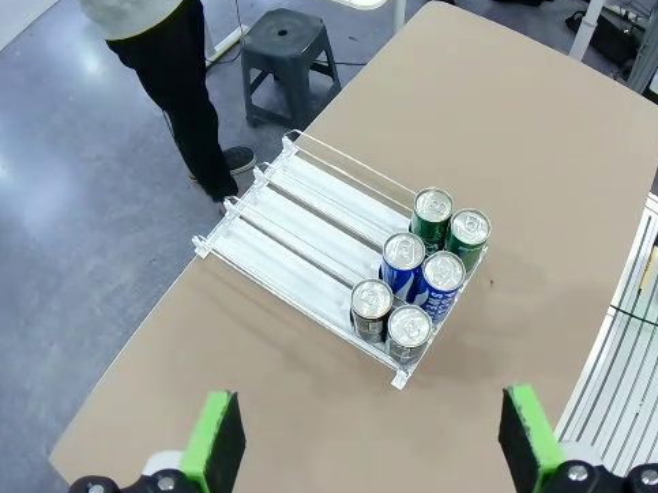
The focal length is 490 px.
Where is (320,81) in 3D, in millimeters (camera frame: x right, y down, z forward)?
(-45, -738, 2110)

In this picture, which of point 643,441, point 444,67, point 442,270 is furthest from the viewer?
point 444,67

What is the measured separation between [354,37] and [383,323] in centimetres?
200.6

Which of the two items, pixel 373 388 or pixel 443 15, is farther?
pixel 443 15

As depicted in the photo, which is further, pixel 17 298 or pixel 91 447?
pixel 17 298

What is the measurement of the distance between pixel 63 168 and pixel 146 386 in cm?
173.3

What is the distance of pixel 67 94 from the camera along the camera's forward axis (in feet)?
7.337

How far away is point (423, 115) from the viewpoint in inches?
33.70

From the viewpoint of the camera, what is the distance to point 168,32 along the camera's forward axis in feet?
3.537

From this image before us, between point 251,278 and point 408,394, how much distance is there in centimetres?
28.7

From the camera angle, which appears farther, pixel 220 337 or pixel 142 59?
pixel 142 59

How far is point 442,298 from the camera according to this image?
58.7cm

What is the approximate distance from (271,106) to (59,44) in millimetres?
1563

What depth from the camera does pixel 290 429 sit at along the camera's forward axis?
639mm

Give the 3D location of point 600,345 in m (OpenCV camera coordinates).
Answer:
(0.488, 0.182, 0.783)

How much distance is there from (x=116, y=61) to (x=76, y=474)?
7.401 ft

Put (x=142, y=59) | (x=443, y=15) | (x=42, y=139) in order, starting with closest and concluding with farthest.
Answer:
(x=443, y=15), (x=142, y=59), (x=42, y=139)

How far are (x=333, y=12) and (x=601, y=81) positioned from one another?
1.789 m

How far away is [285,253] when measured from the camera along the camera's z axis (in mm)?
746

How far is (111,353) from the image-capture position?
162.7 centimetres

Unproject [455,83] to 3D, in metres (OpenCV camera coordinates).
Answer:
(0.240, -0.315, 0.888)

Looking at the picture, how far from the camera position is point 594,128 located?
2.713 feet

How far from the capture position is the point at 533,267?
0.715 m
